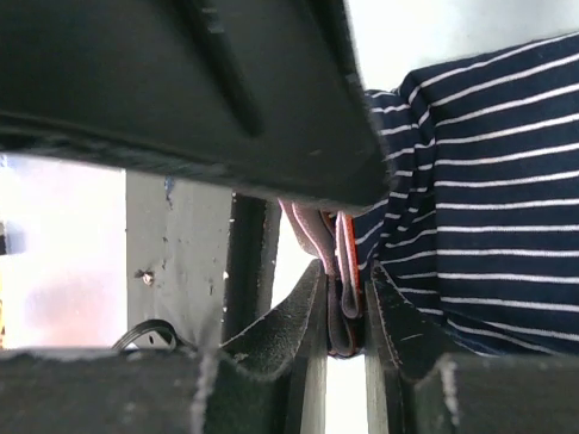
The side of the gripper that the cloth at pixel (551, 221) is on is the right.
